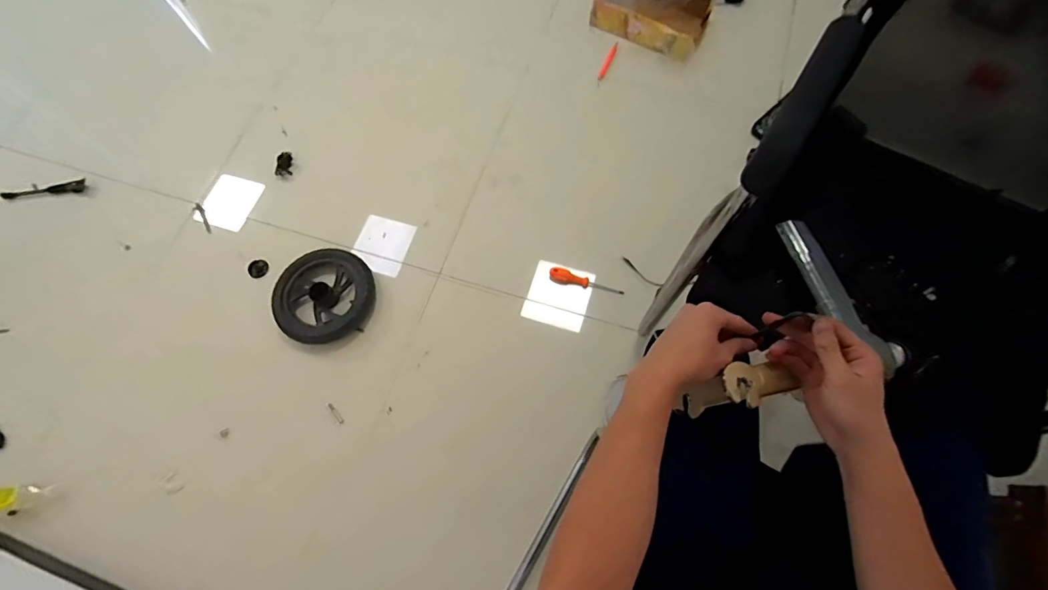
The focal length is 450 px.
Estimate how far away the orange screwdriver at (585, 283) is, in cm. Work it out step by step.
Edges: (551, 267), (621, 295)
True span parallel to the image plane ~ 20.4 cm
Span in pixels = sqrt((621 - 551)**2 + (295 - 267)**2) = 75 px
Depth = focal length * true span / span in pixels = 450 * 20.4 / 75 = 122.4 cm
